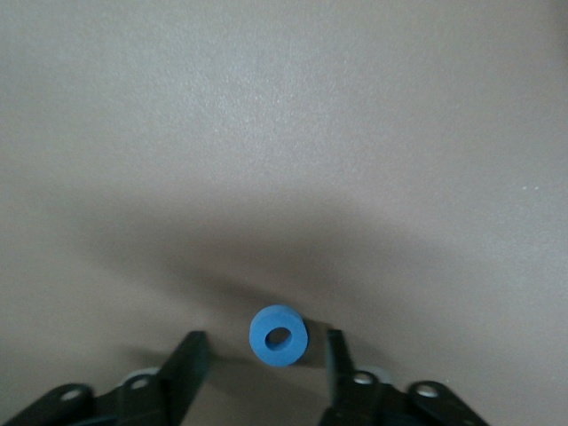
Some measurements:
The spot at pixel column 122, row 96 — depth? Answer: 13.7 centimeters
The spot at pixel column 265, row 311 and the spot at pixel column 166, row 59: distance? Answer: 11.1 centimeters
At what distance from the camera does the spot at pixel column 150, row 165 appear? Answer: 14.1 centimeters
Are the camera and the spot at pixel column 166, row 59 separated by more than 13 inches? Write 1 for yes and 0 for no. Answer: 0
